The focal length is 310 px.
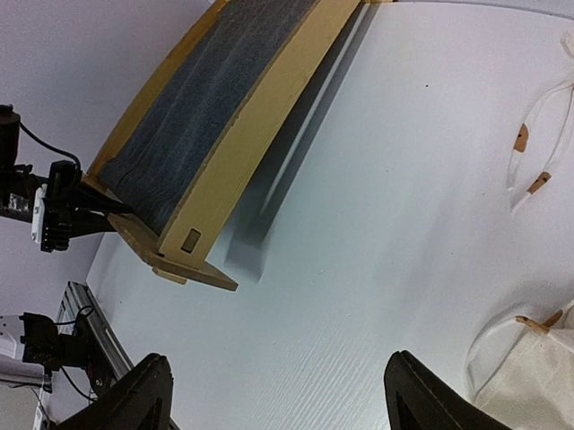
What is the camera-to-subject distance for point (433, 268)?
0.249 meters

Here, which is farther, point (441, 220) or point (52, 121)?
point (52, 121)

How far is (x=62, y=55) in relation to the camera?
43.6 cm

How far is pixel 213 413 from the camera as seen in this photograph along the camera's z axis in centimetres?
31.6

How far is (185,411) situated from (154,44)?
69.7 cm

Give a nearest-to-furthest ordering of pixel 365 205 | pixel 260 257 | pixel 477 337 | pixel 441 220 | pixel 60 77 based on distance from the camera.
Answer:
pixel 477 337 < pixel 441 220 < pixel 365 205 < pixel 260 257 < pixel 60 77

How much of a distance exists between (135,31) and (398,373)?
2.350 feet

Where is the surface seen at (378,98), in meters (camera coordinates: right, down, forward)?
(0.120, -0.142, 0.345)

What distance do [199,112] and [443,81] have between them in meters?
0.313

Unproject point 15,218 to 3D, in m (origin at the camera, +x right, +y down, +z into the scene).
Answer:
(-0.307, 0.003, 0.266)

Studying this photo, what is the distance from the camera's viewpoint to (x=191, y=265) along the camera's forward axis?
28.3 centimetres

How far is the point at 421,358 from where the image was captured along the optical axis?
0.227 metres

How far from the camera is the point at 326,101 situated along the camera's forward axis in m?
0.389

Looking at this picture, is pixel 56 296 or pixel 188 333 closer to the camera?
pixel 188 333

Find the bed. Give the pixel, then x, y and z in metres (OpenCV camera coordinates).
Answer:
(259,107), at (-0.021, -0.107, 0.293)

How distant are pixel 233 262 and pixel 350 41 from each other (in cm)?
36.3

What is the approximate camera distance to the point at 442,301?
0.235 meters

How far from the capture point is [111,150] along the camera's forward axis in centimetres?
50.2
